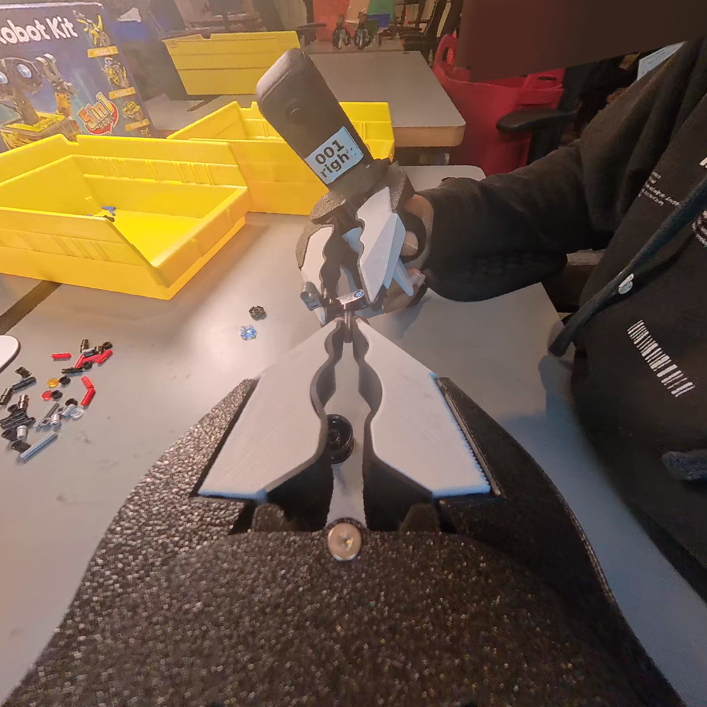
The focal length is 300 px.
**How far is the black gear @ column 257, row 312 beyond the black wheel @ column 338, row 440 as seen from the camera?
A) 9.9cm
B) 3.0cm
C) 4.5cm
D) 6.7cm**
A) 9.9cm

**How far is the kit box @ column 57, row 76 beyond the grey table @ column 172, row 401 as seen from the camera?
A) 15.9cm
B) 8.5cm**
A) 15.9cm

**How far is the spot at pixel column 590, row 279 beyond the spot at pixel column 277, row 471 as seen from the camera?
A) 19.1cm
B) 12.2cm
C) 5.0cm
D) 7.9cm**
A) 19.1cm

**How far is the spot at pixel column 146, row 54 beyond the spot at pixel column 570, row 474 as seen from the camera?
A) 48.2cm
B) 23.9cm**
A) 48.2cm

